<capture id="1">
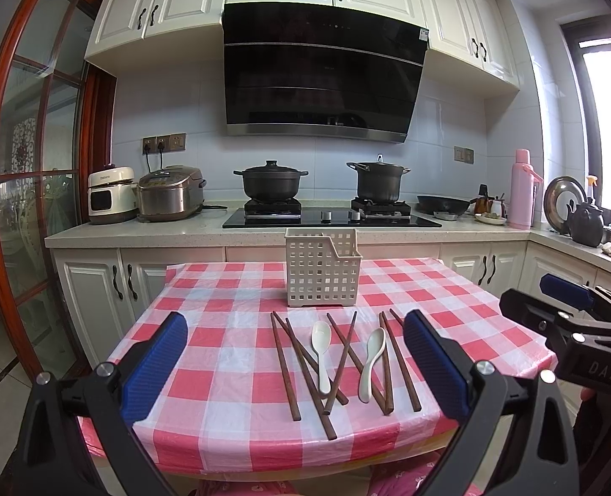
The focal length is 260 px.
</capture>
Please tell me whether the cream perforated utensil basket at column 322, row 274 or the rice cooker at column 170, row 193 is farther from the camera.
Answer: The rice cooker
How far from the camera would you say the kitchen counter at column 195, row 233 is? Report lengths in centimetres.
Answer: 72.9 centimetres
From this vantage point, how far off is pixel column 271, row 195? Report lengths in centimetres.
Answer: 96.3 centimetres
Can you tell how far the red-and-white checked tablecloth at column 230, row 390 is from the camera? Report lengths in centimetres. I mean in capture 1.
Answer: 29.2 centimetres
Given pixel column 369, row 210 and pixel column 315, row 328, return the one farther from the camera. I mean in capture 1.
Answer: Pixel column 369, row 210
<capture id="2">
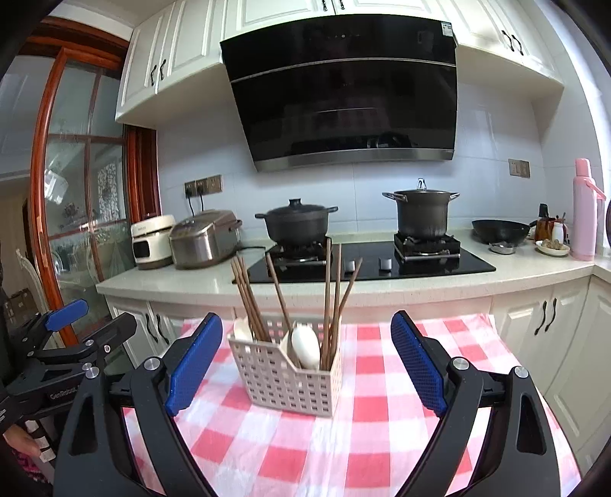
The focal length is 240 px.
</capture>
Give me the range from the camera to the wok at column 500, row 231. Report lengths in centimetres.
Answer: 74.1 centimetres
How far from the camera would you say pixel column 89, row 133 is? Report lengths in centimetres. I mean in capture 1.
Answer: 96.4 centimetres
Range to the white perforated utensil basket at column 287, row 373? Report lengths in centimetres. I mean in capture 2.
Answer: 29.2 centimetres
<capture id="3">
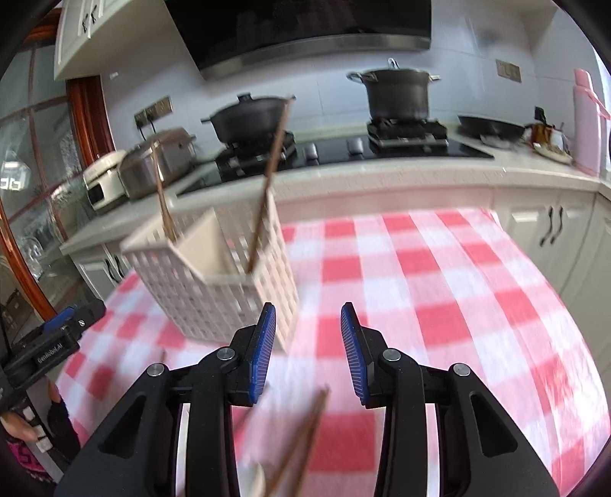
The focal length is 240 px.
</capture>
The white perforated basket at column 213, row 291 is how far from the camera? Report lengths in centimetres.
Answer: 18.7 centimetres
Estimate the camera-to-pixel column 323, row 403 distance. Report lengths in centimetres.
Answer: 17.9 centimetres
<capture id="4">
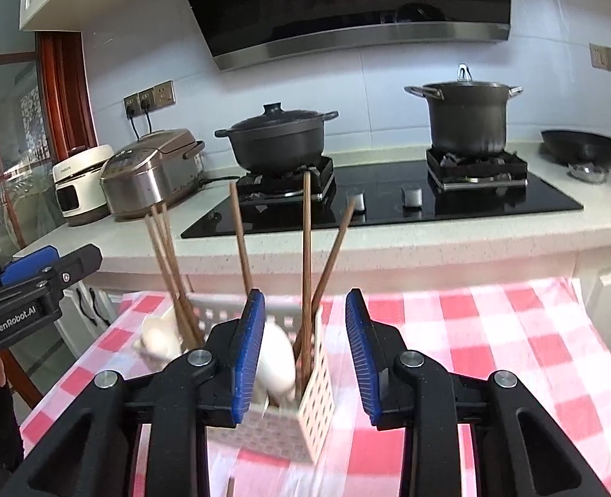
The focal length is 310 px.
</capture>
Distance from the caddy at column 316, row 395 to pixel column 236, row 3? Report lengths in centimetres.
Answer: 90.2 centimetres
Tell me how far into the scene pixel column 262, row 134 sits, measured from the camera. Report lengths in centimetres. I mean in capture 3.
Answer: 60.0 centimetres
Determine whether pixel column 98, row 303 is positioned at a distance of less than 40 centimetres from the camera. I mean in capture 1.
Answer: No
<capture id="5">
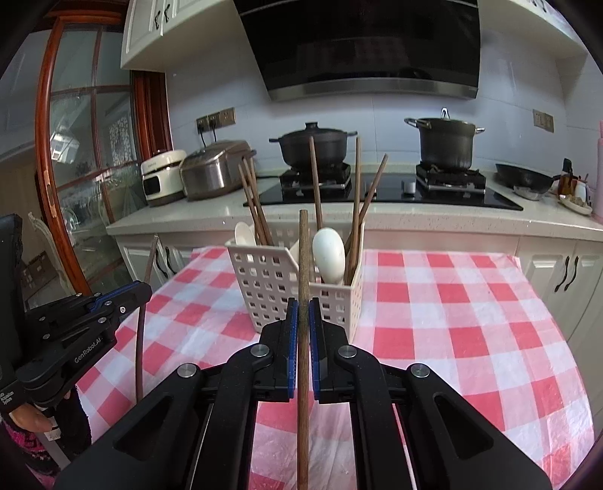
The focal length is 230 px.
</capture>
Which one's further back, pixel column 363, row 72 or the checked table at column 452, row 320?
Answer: Pixel column 363, row 72
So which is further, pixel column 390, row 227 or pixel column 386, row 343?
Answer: Pixel column 390, row 227
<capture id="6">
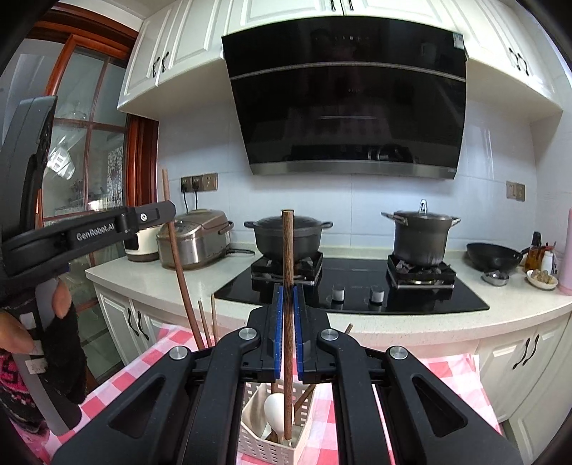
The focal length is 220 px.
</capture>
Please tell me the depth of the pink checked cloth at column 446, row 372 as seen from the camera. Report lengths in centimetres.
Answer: 33.1 centimetres
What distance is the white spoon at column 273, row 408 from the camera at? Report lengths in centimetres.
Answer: 20.2 centimetres
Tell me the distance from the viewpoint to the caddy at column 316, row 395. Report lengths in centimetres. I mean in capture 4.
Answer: 24.9 centimetres
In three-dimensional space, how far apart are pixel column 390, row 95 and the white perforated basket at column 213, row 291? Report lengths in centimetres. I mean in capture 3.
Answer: 62.9 centimetres
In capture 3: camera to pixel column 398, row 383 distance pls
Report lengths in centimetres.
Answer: 6.2 centimetres
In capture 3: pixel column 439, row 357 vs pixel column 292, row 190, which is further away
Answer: Pixel column 292, row 190
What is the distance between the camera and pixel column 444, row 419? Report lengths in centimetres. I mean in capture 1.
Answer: 24.4 centimetres
